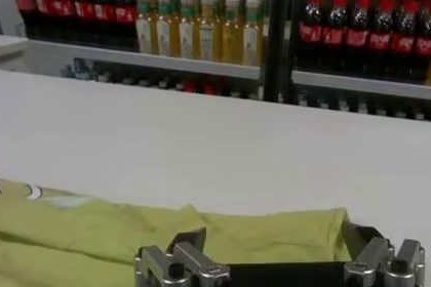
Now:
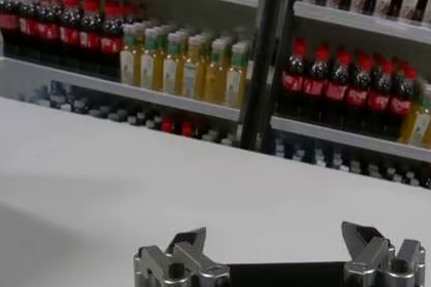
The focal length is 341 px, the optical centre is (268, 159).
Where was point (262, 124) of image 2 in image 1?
[283, 82]
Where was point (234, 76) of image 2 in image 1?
[250, 33]
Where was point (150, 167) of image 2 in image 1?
[178, 125]
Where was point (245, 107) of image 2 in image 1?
[265, 65]
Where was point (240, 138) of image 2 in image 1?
[262, 98]
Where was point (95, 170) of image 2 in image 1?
[128, 131]
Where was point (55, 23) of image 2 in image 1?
out of view
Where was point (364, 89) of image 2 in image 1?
[387, 32]
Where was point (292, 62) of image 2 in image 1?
[309, 11]
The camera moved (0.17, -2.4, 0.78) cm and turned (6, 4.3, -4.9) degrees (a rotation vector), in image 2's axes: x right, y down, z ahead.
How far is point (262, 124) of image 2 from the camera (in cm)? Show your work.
Match in image 1: (283, 82)
Lens distortion: small
Without the rotation = (283, 82) rotated by (-6, -4.3, 4.9) degrees = (262, 119)
Disparity in y = 119 − 124 = -5 px, too small to triangulate
Depth ≈ 105.1 cm
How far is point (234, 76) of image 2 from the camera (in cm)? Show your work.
Match in image 1: (250, 33)
Lens distortion: small
Without the rotation = (250, 33) rotated by (-6, -4.3, 4.9) degrees = (234, 70)
Disparity in y = 70 − 76 = -6 px, too small to triangulate
Depth ≈ 109.7 cm
